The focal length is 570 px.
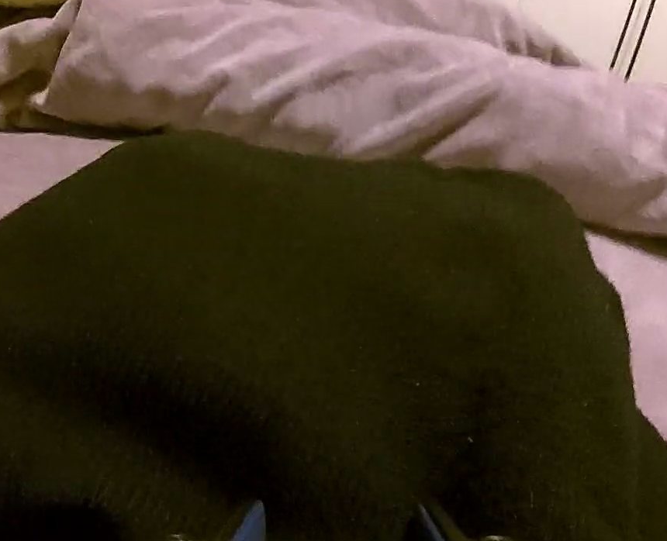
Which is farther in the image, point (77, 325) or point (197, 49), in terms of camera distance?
point (197, 49)

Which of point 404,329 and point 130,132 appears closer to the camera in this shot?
point 404,329

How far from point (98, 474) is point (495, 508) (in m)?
0.09

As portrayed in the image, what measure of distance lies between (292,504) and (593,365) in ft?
0.34

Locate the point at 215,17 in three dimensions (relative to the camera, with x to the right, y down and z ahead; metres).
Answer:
(-0.107, -0.239, 0.495)

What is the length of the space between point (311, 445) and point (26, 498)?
0.224 ft

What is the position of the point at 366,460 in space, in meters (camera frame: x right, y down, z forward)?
(0.008, 0.044, 0.128)

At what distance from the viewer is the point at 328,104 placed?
0.47m

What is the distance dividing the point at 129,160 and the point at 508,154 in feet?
1.07

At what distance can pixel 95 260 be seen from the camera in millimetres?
188

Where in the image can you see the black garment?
[215, 340]

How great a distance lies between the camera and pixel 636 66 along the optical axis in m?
1.76

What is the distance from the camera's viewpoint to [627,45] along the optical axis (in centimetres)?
173.7

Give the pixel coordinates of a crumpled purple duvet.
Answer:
(409, 69)

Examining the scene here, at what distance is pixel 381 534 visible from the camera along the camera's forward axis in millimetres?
117

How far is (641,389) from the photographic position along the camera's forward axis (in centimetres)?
28.4

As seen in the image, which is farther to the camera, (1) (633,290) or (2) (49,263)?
(1) (633,290)

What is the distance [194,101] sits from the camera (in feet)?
1.52

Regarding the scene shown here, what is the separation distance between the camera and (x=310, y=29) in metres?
0.51
